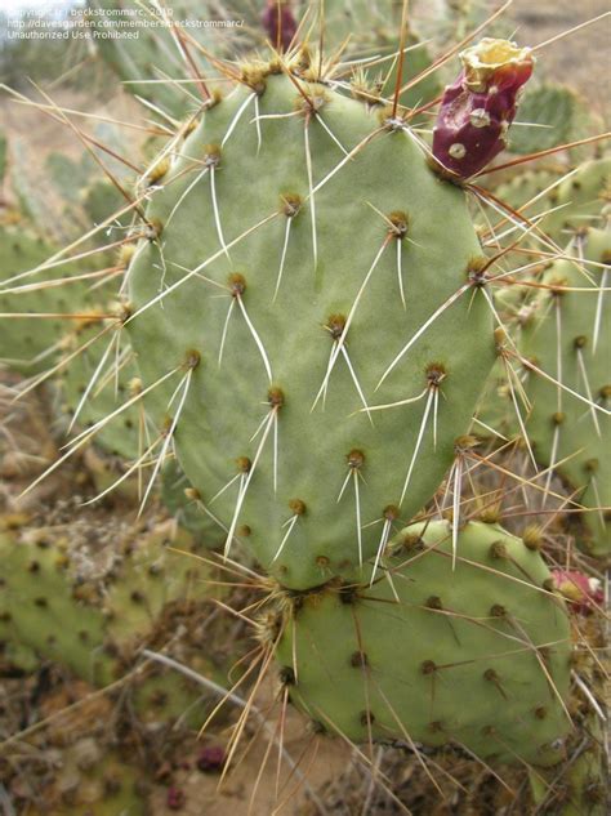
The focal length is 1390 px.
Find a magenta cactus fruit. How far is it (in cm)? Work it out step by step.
Position in the image: (481, 106)
Opposite edges: (451, 172), (509, 41)
Size in pixels = √((509 - 451)² + (172 - 41)²) = 143 px
Real size ≈ 4.3 cm
Depth = focal length × real size / size in pixels = 1390 × 4.3 / 143 = 41.8 cm
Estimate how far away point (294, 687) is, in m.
0.50
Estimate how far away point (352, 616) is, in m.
0.49
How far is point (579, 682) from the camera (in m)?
0.53
